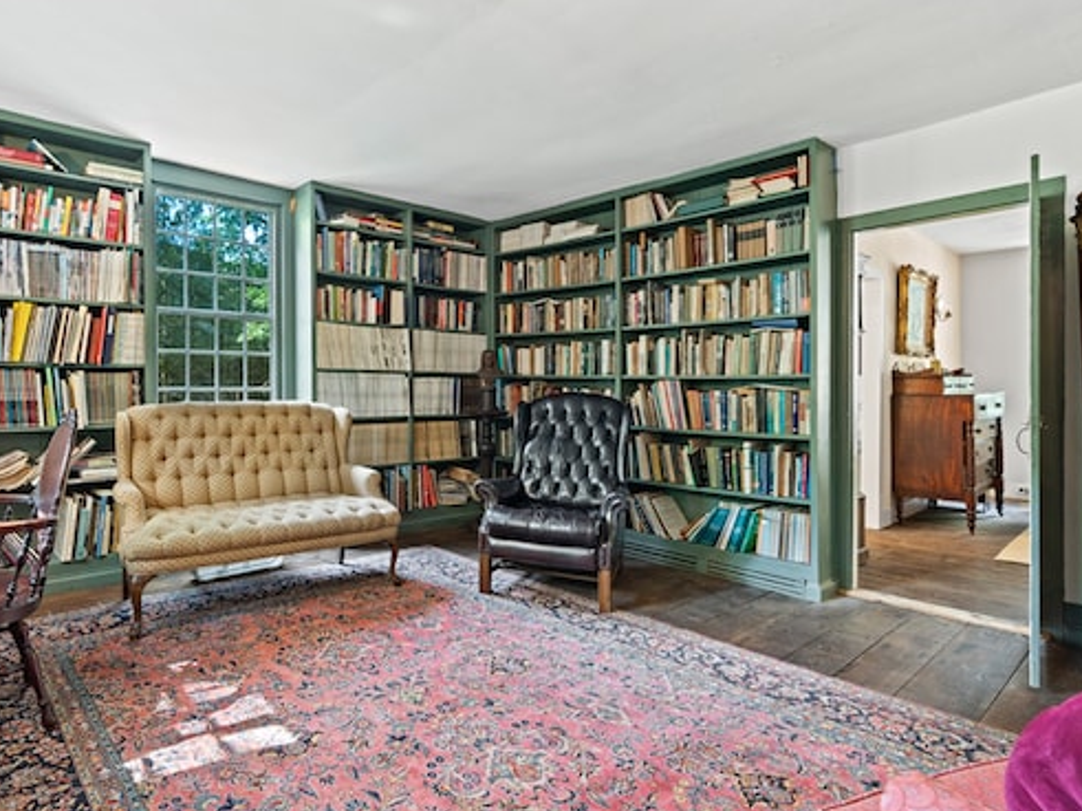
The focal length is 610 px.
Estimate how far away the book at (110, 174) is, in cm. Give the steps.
Edges: (84, 167), (144, 178)
Real size ≈ 34.1 cm
Size in the image = √((144 − 84)² + (178 − 167)²) = 61 px
Depth = focal length × real size ÷ size in the image = 610 × 34.1 ÷ 61 = 341.0 cm
